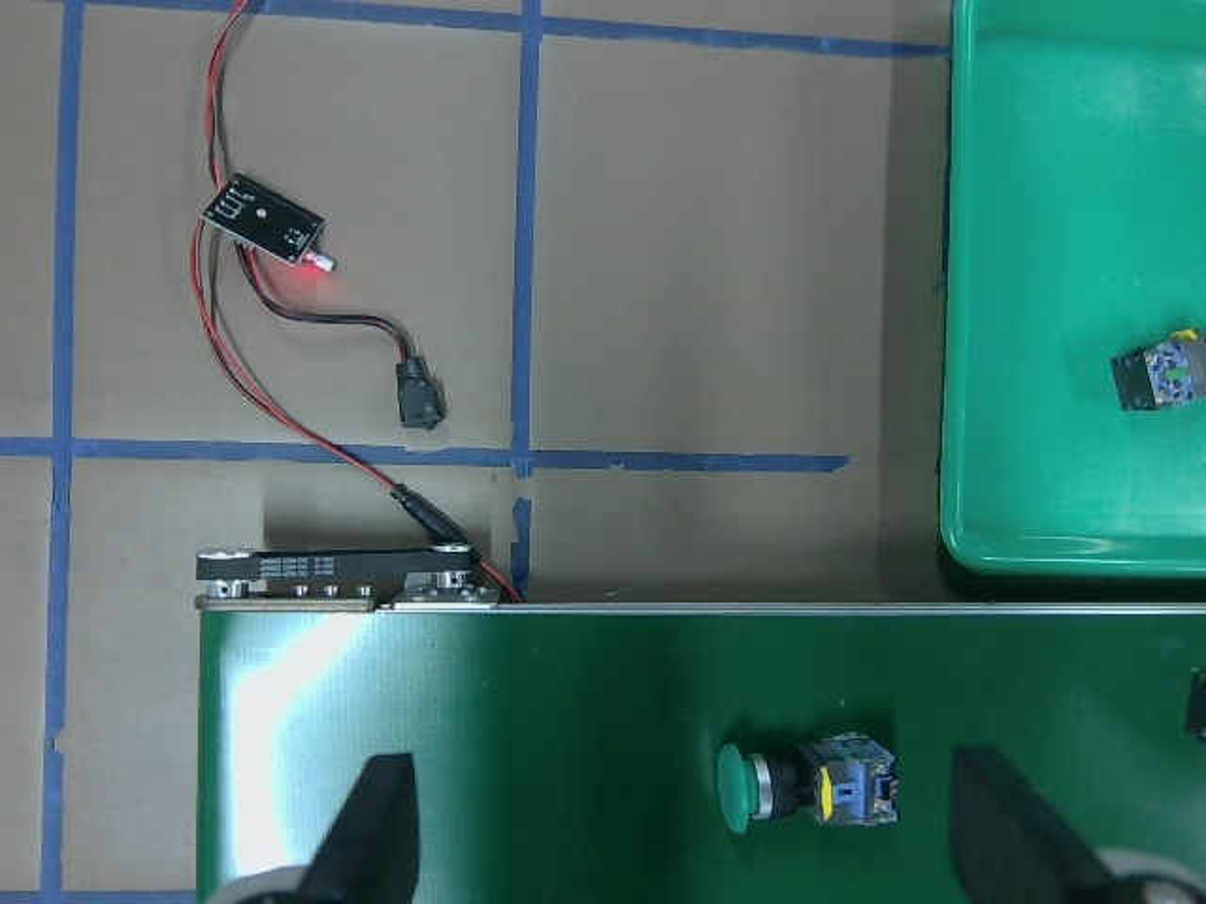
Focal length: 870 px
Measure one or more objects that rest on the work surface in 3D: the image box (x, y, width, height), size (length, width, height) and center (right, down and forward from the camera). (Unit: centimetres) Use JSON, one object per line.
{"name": "black circuit board", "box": [202, 173, 122, 91], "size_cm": [5.1, 3.1, 2.1], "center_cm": [-17.6, -12.1, 45.9]}

